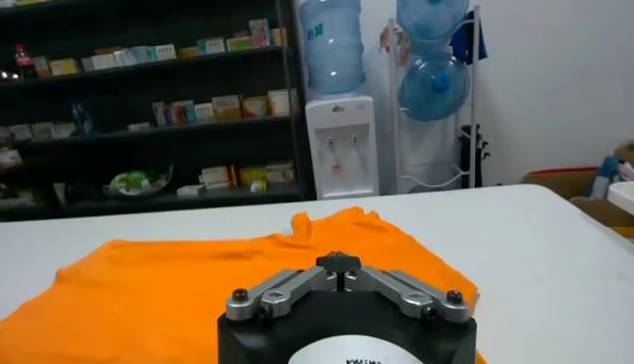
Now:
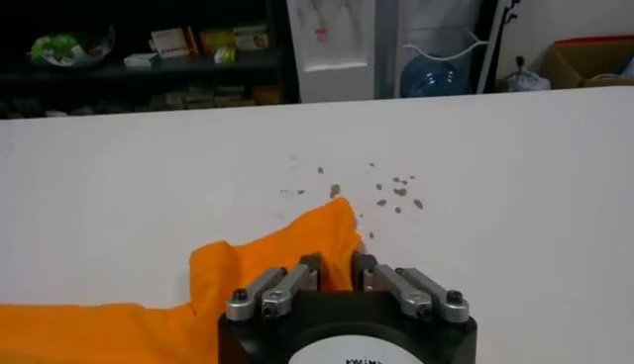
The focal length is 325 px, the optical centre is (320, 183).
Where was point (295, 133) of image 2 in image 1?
[325, 213]
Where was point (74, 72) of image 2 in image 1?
[137, 199]
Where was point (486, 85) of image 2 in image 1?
hidden
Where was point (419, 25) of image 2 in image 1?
[414, 162]
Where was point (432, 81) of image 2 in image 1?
hidden
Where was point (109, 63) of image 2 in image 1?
[164, 193]
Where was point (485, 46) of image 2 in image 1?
[467, 176]
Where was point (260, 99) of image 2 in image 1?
hidden
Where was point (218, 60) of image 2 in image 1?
[253, 190]
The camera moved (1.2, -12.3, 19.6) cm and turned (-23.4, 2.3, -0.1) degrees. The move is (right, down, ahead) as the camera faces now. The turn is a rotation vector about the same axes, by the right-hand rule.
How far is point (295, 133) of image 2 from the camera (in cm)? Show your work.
In image 1: (325, 213)
Lens distortion: small
Without the rotation = (325, 213) rotated by (23.4, -2.3, 0.1) degrees = (312, 77)
Shift in y = 77 - 133 = -56 px
Pixels from centre = 77 - 183 = -106 px
Depth = (focal length * move down - pixels from centre * move ahead) / shift = (325 * (-12.3) - (-106) * 19.6) / (-56) = (-3997.5 - (-2077.6)) / (-56) = -1919.9 / (-56) = 34.3 cm
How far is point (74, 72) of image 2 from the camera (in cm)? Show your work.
In image 1: (137, 199)
Lens distortion: small
Without the rotation = (137, 199) rotated by (23.4, -2.3, 0.1) degrees = (106, 59)
Shift in x = 106 - 74 = 32 px
Pixels from centre = 106 - 320 = -214 px
Depth = (focal length * move right - pixels from centre * move ahead) / shift = (325 * 1.2 - (-214) * 19.6) / 32 = (390 - (-4194.4)) / 32 = 4584.4 / 32 = 143.3 cm
